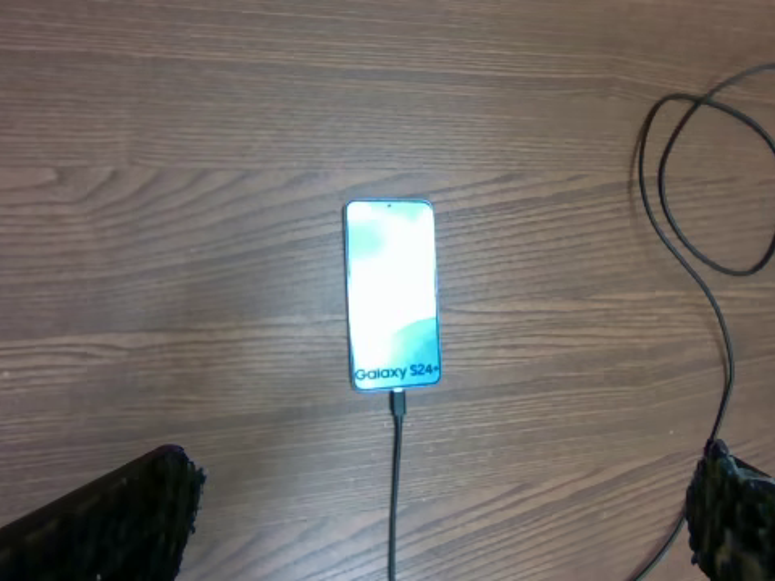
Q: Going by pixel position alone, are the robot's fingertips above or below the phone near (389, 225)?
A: below
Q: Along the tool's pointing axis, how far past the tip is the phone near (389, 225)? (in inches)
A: 14.0 inches
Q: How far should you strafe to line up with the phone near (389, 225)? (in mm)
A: 51 millimetres to the left
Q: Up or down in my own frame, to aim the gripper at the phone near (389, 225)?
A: down
